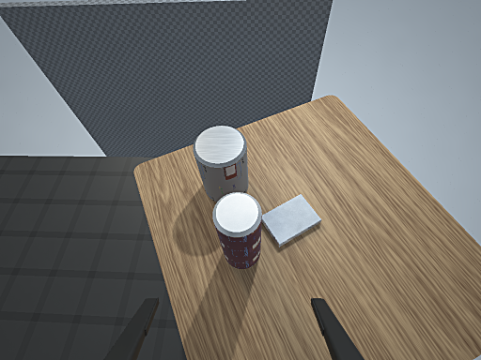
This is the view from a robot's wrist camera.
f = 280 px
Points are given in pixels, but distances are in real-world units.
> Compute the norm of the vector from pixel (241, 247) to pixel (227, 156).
4.8 inches.
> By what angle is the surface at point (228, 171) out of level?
89°.
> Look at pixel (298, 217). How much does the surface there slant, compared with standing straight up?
90°.
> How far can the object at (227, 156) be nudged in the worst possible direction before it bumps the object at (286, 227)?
1.8 inches.
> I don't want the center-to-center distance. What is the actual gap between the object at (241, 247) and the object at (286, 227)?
0.9 inches.
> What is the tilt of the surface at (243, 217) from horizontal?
0°.
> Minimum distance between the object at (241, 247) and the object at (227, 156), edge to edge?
2.1 inches.
